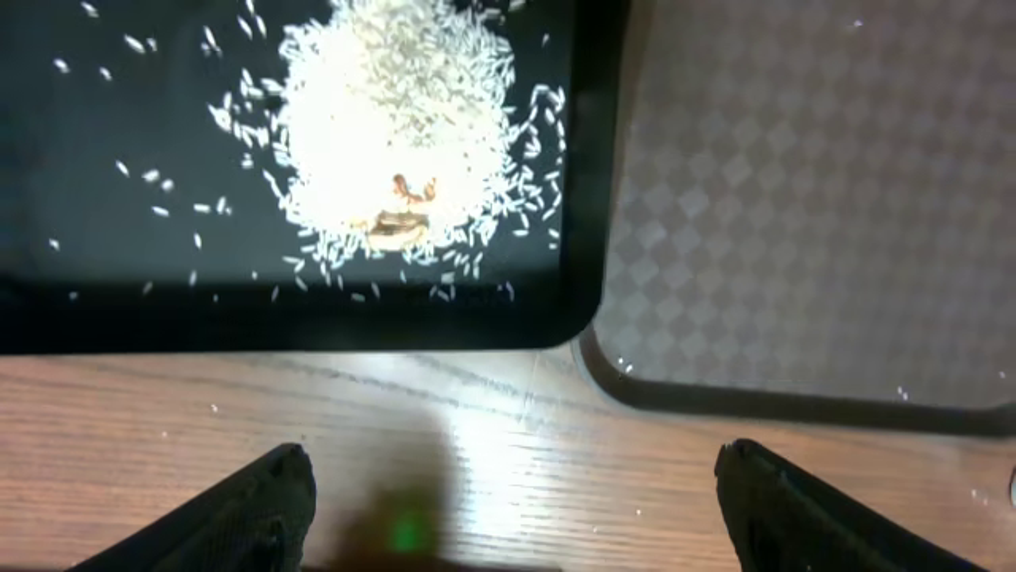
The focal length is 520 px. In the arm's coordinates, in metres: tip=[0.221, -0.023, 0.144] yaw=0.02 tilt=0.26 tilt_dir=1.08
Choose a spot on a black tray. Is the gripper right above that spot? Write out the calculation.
Black tray: at (96, 318)
Going straight down, the gripper lands at: (469, 284)
Offset right in the picture ≈ -0.161 m
Offset up in the picture ≈ -0.012 m
Picture right, in the arm's axes = (cos(yaw), sin(yaw)) = (cos(0.02), sin(0.02)) = (1.000, 0.020)
Picture up, in the arm's axes = (-sin(yaw), cos(yaw)) = (-0.020, 1.000)
Move = offset right · picture right + offset up · picture up = -0.161 · (1.000, 0.020) + (-0.012) · (-0.020, 1.000) = (-0.161, -0.015) m
Target = tip + move = (0.221, -0.023) + (-0.161, -0.015) = (0.060, -0.038) m
Distance to move = √((-0.161)² + (-0.015)²) = 0.162 m
Lined up (within 0.02 m)? 0.162 ≥ 0.02, so no
